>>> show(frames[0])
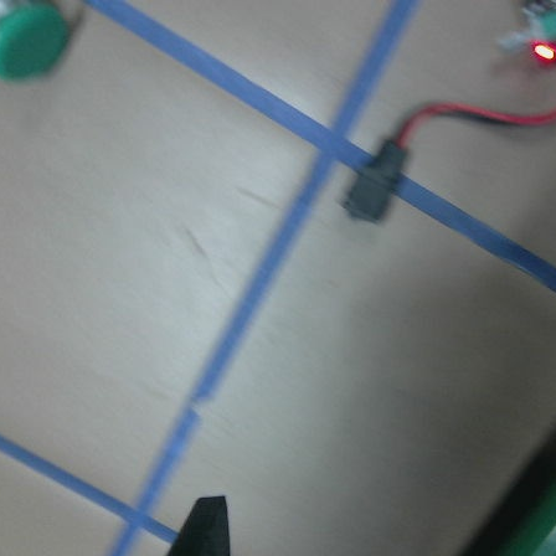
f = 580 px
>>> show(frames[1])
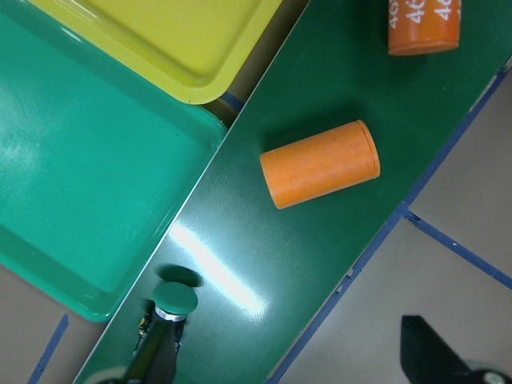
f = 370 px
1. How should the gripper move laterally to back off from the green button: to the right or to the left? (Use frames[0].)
right
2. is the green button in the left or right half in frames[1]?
left
